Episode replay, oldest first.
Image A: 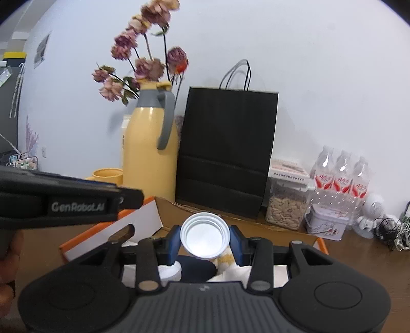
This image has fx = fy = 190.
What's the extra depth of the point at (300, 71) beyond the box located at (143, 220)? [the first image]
109 millimeters

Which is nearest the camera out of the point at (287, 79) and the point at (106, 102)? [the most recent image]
The point at (287, 79)

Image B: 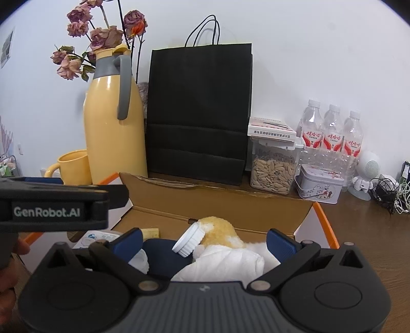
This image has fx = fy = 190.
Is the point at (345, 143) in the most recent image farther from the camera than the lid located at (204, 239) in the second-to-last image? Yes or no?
Yes

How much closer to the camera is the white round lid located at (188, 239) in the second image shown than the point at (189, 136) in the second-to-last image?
332 millimeters

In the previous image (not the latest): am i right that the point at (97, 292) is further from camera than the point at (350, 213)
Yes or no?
No

